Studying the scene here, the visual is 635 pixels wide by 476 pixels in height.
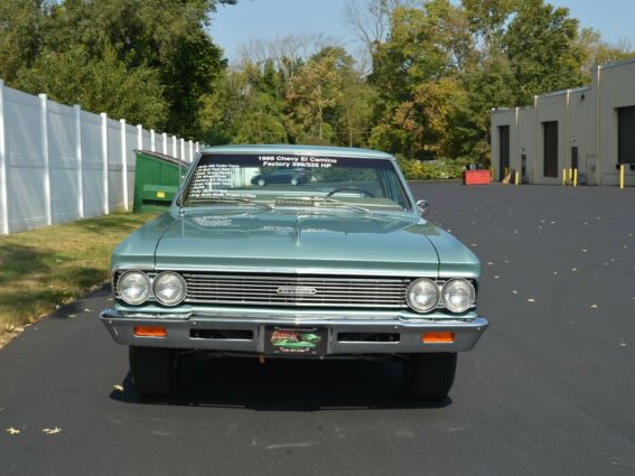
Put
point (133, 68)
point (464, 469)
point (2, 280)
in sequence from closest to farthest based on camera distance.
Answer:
1. point (464, 469)
2. point (2, 280)
3. point (133, 68)

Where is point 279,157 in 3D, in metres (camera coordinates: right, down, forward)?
(-0.27, -0.58, 6.18)

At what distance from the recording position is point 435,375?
16.2ft

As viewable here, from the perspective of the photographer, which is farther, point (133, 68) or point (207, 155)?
point (133, 68)

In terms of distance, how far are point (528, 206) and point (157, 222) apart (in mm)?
23192

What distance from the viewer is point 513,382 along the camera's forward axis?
18.4 feet

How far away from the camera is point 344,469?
3.98 metres

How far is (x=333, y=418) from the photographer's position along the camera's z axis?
15.7 ft

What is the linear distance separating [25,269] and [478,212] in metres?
17.0

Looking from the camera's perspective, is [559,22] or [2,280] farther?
[559,22]

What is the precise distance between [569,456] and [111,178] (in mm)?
18424

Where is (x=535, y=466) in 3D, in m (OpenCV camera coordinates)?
(1.03, 1.08, 4.08)

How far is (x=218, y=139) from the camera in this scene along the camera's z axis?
63.8 m

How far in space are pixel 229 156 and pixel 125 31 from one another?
125ft

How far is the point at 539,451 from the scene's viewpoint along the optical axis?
4279 mm

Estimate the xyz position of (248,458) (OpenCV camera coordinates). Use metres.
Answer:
(-0.33, 1.05, 4.10)

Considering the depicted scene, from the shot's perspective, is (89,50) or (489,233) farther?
(89,50)

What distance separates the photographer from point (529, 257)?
42.8 ft

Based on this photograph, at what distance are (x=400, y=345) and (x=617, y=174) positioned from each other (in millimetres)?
45874

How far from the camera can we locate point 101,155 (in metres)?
20.3

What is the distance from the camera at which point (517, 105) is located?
75.1 m

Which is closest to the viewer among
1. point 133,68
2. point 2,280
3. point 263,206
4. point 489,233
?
point 263,206

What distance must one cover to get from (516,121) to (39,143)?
52.3 metres
